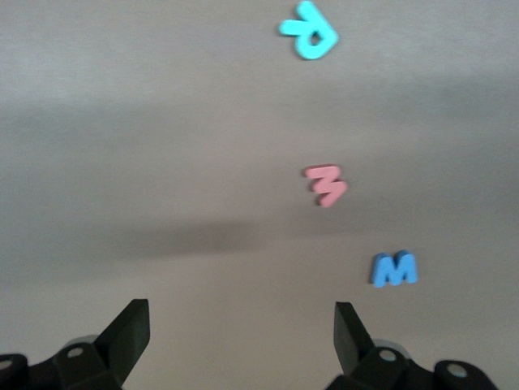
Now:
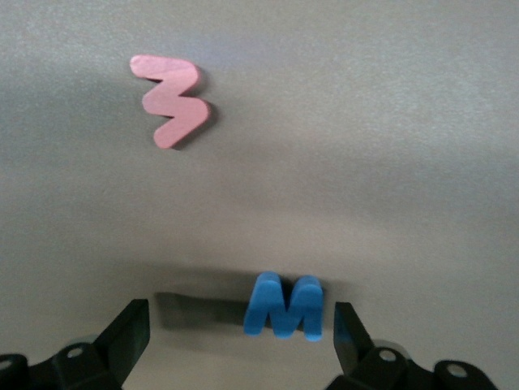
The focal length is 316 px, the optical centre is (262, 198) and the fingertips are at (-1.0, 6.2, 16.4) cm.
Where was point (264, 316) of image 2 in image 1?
[385, 276]
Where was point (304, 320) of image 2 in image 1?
[407, 274]
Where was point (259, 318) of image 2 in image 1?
[383, 277]
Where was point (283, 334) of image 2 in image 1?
[396, 283]
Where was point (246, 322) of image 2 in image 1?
[377, 281]
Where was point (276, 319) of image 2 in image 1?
[391, 277]
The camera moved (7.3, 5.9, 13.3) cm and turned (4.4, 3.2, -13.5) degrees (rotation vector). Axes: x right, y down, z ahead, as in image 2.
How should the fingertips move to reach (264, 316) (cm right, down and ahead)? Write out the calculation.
Same point in image 1: (385, 276)
Lens distortion: small
With the camera's turn undone = (385, 276) rotated by (-4.4, -3.2, 13.5) degrees = (344, 325)
Shift in x = 344 - 264 = 80 px
Pixels from centre = 344 - 262 = 82 px
Depth = (focal length × move right - pixels from centre × move ahead) / shift = (316 × 7.3 - 82 × 13.3) / 80 = (2306.8 - 1090.6) / 80 = 1216.2 / 80 = 15.2 cm
Right of the camera = (x - centre x) × depth / focal length = (264 - 262) × 15.2 / 316 = 0.1 cm
Down from the camera = (y - centre y) × depth / focal length = (316 - 198) × 15.2 / 316 = 5.7 cm
Offset = (right, down, depth) - fingertips = (0.1, 5.7, 15.2) - (-1.0, 6.2, 16.4) = (1.1, -0.5, -1.2) cm
Between the fingers? yes
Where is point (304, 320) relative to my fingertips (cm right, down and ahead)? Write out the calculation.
Same point in image 1: (407, 274)
Lens distortion: small
With the camera's turn undone = (407, 274) rotated by (-4.4, -3.2, 13.5) degrees = (365, 328)
Shift in x = 365 - 304 = 61 px
Pixels from centre = 365 - 262 = 103 px
Depth = (focal length × move right - pixels from centre × move ahead) / shift = (316 × 7.3 - 103 × 13.3) / 61 = (2306.8 - 1369.9) / 61 = 936.9 / 61 = 15.4 cm
Right of the camera = (x - centre x) × depth / focal length = (304 - 262) × 15.4 / 316 = 2.0 cm
Down from the camera = (y - centre y) × depth / focal length = (320 - 198) × 15.4 / 316 = 5.9 cm
Offset = (right, down, depth) - fingertips = (2.0, 5.9, 15.4) - (-1.0, 6.2, 16.4) = (3.0, -0.3, -1.0) cm
Between the fingers? maybe
